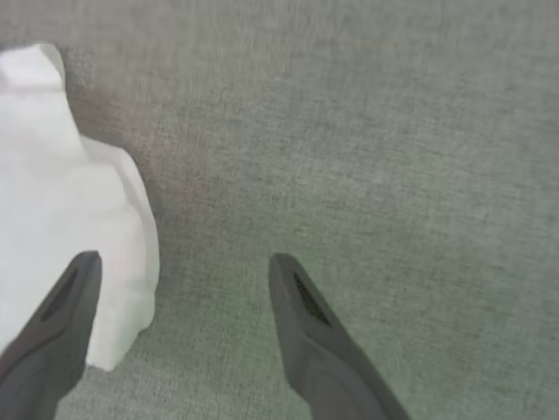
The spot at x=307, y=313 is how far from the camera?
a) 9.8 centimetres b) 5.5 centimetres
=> a
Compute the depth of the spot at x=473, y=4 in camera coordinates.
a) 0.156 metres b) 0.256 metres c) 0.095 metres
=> a
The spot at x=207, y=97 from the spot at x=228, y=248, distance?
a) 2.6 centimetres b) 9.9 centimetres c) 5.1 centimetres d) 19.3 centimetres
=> c
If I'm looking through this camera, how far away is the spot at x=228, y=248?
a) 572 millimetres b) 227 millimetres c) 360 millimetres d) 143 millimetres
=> d
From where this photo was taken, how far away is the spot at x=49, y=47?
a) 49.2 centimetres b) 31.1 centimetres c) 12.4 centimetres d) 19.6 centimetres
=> c
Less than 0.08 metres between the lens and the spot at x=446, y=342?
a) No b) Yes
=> a
